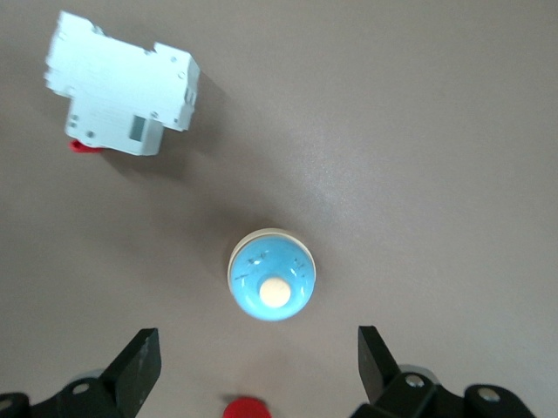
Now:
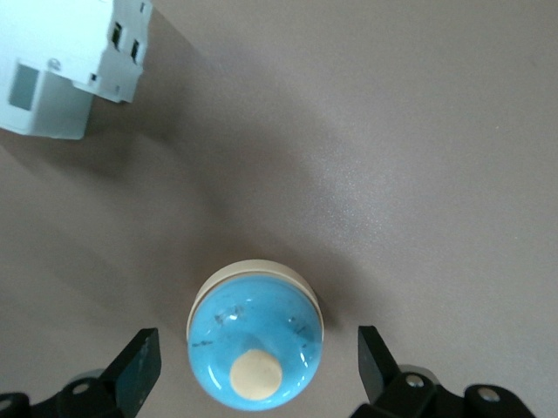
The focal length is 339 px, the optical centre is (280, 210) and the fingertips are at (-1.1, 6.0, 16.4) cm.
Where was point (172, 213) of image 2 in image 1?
[216, 199]
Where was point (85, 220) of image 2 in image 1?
[159, 206]
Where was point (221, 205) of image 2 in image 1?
[247, 193]
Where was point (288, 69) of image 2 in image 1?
[286, 105]
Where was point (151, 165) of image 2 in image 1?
[201, 169]
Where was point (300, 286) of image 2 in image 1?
[300, 243]
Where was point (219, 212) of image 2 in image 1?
[247, 197]
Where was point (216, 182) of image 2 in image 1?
[244, 179]
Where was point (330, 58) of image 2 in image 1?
[313, 97]
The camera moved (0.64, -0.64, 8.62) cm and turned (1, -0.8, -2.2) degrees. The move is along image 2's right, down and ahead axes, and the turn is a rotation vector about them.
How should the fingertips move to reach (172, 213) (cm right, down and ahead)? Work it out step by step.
Match in image 1: (216, 199)
Lens distortion: small
Corrected for the turn = (216, 199) rotated by (-1, 0.8, 2.2) degrees = (221, 203)
Disparity in x = 221 - 172 = 49 px
Pixels from centre = 221 - 280 = -59 px
Depth = (focal length * move right - pixels from centre * move ahead) / disparity = (339 * 0.64 - (-59) * 8.62) / 49 = (216.96 - (-508.58)) / 49 = 725.54 / 49 = 14.8 cm
Right of the camera = (x - centre x) * depth / focal length = (172 - 280) * 14.8 / 339 = -4.7 cm
Down from the camera = (y - centre y) * depth / focal length = (213 - 210) * 14.8 / 339 = 0.1 cm
Offset = (right, down, depth) - fingertips = (-4.7, 0.1, 14.8) - (-1.1, 6.0, 16.4) = (-3.6, -5.9, -1.6) cm
Between the fingers? no
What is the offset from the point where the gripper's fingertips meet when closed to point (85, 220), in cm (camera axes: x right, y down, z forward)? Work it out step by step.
Match in image 1: (159, 206)
Lens distortion: small
Corrected for the turn = (159, 206) rotated by (-1, 0.8, 2.2) degrees = (164, 207)
Disparity in x = 164 - 85 = 79 px
Pixels from centre = 164 - 280 = -116 px
Depth = (focal length * move right - pixels from centre * move ahead) / disparity = (339 * 0.64 - (-116) * 8.62) / 79 = (216.96 - (-999.92)) / 79 = 1216.88 / 79 = 15.4 cm
Right of the camera = (x - centre x) * depth / focal length = (85 - 280) * 15.4 / 339 = -8.9 cm
Down from the camera = (y - centre y) * depth / focal length = (220 - 210) * 15.4 / 339 = 0.5 cm
Offset = (right, down, depth) - fingertips = (-8.9, 0.5, 15.4) - (-1.1, 6.0, 16.4) = (-7.8, -5.5, -1.0) cm
Between the fingers? no
